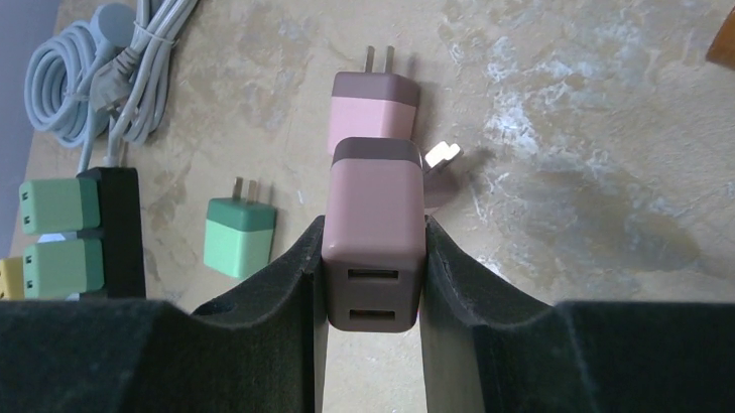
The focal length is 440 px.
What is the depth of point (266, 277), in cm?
9.2
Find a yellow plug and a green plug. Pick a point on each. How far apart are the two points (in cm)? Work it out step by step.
Yellow plug: pixel (8, 276), depth ~ 35.0 cm
Green plug: pixel (58, 201), depth ~ 32.8 cm
Difference in the image plane ~ 8.4 cm
Depth difference = 35.0 - 32.8 = 2.2 cm
Straight-line distance = sqrt(difference in the image plane**2 + depth difference**2) = sqrt(8.4**2 + 2.2**2) = 8.7 cm
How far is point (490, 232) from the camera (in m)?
0.211
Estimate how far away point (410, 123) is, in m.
0.227
